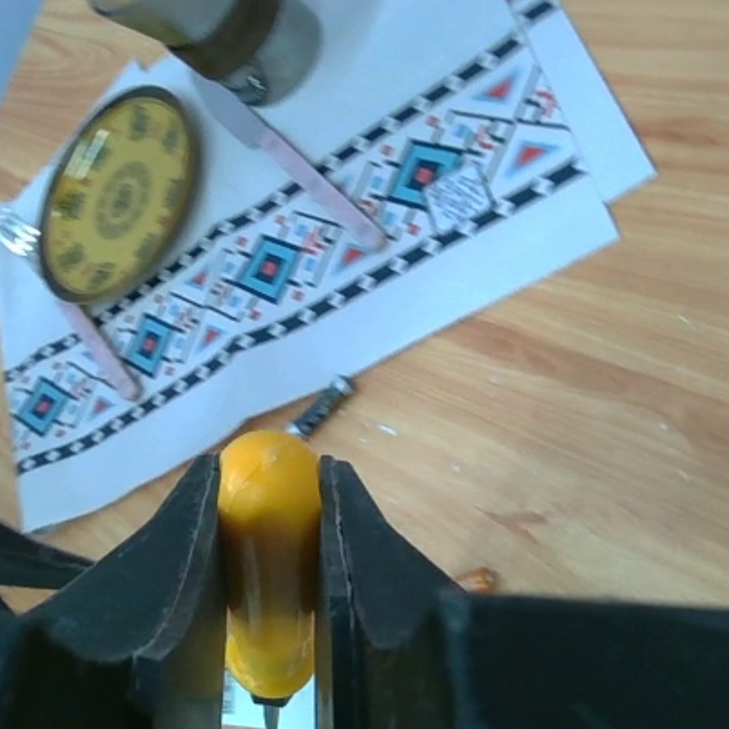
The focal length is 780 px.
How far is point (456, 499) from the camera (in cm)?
32.2
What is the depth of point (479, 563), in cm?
30.9
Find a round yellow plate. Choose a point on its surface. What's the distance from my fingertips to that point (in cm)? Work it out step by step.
Where the fingertips would meet: pixel (236, 479), depth ≈ 14.9 cm
Round yellow plate: pixel (124, 182), depth ≈ 52.2 cm
Forward = object depth − fingertip depth = 52.2 − 14.9 = 37.3 cm
Right of the fingertips ≈ -9.0 cm
Down from the fingertips ≈ -15.4 cm
Straight-line distance = √(forward² + right² + down²) = √(37.3² + (-9.0)² + (-15.4)²) = 41.3 cm
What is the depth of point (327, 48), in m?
0.435
